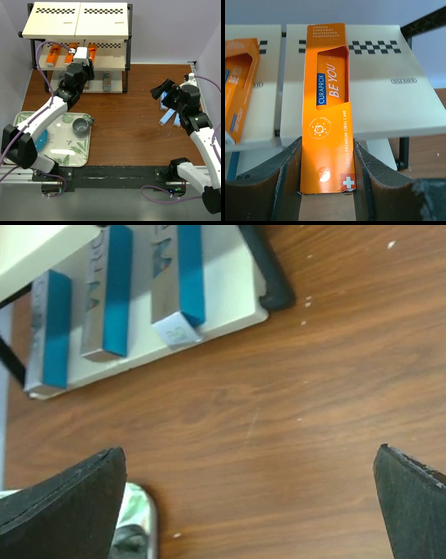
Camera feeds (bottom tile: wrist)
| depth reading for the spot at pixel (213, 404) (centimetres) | 50.2 |
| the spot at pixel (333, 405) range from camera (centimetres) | 40.3 |
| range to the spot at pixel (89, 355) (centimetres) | 56.7 |
